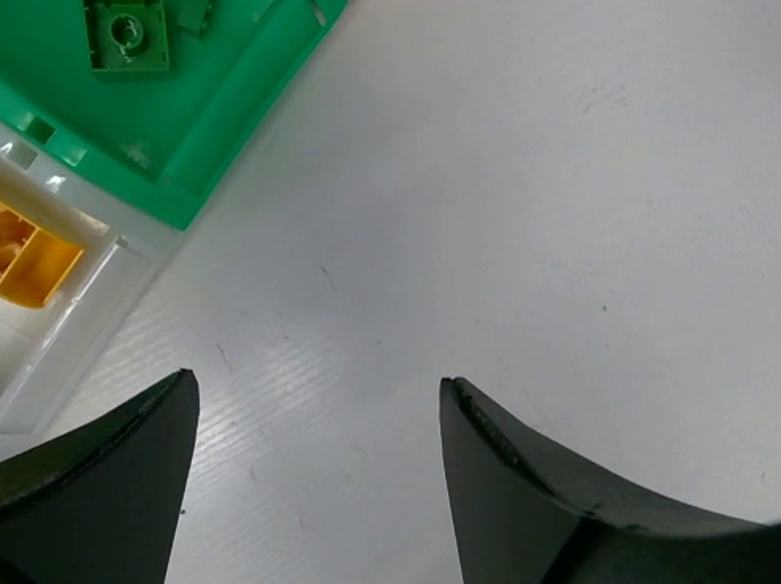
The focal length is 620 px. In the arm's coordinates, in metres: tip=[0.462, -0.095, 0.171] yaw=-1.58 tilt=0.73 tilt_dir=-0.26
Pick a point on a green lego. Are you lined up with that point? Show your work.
Green lego: at (127, 30)
Spot straight below the gripper: (260, 291)
Error right in the picture ≈ -0.055 m
Error up in the picture ≈ 0.111 m
Picture right, in the arm's axes = (cos(yaw), sin(yaw)) = (cos(-1.58), sin(-1.58)) = (-0.009, -1.000)
Picture up, in the arm's axes = (-sin(yaw), cos(yaw)) = (1.000, -0.009)
Move = error right · picture right + error up · picture up = -0.055 · (-0.009, -1.000) + 0.111 · (1.000, -0.009) = (0.111, 0.054) m
New position = tip + move = (0.462, -0.095) + (0.111, 0.054) = (0.573, -0.041) m
Length of the move = √(0.111² + 0.054²) = 0.123 m
Lined up (within 0.02 m)? 0.123 ≥ 0.02, so no
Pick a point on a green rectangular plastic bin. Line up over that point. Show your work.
Green rectangular plastic bin: at (156, 138)
Spot straight below the gripper: (260, 291)
Error right in the picture ≈ -0.047 m
Error up in the picture ≈ 0.071 m
Picture right, in the arm's axes = (cos(yaw), sin(yaw)) = (cos(-1.58), sin(-1.58)) = (-0.009, -1.000)
Picture up, in the arm's axes = (-sin(yaw), cos(yaw)) = (1.000, -0.009)
Move = error right · picture right + error up · picture up = -0.047 · (-0.009, -1.000) + 0.071 · (1.000, -0.009) = (0.071, 0.046) m
New position = tip + move = (0.462, -0.095) + (0.071, 0.046) = (0.533, -0.049) m
Length of the move = √(0.071² + 0.046²) = 0.085 m
Already lined up (within 0.02 m)? 0.085 ≥ 0.02, so no
